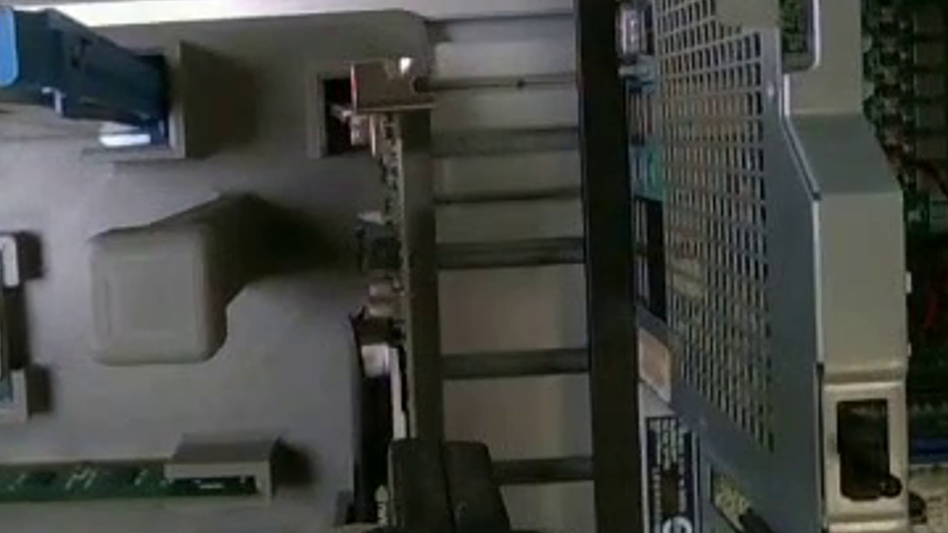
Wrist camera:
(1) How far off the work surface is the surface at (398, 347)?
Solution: Its height is 80 millimetres.
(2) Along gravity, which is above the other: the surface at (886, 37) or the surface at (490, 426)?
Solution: It's the surface at (886, 37).
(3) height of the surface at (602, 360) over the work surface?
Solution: It's 18 millimetres up.
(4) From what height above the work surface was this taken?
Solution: It's 370 millimetres up.
